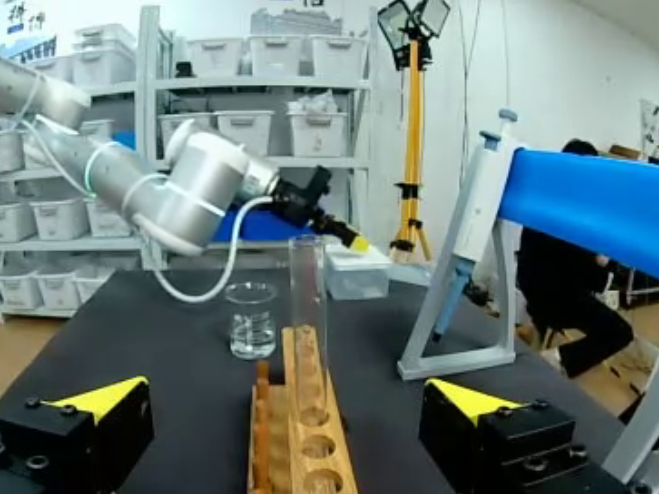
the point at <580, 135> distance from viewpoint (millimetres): 2764
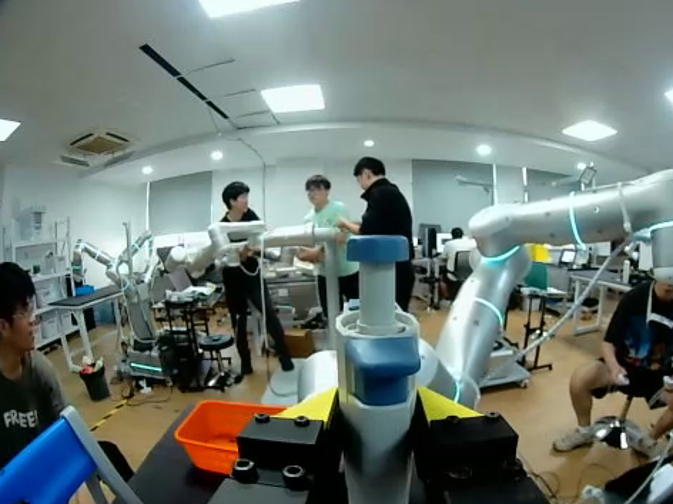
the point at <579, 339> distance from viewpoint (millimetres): 2548
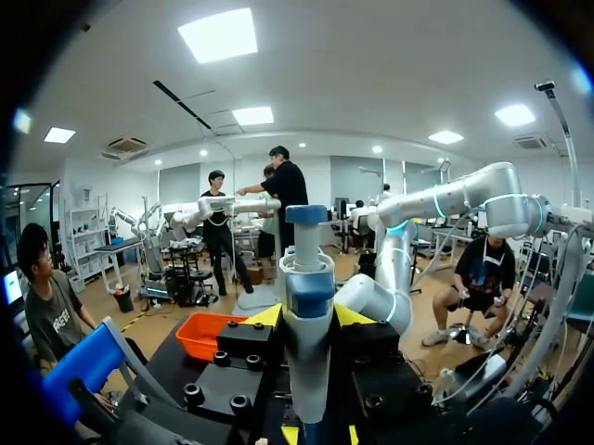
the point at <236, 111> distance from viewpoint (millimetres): 2339
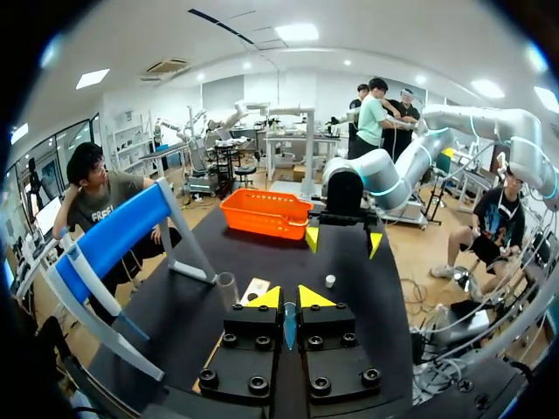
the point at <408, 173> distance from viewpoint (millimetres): 448
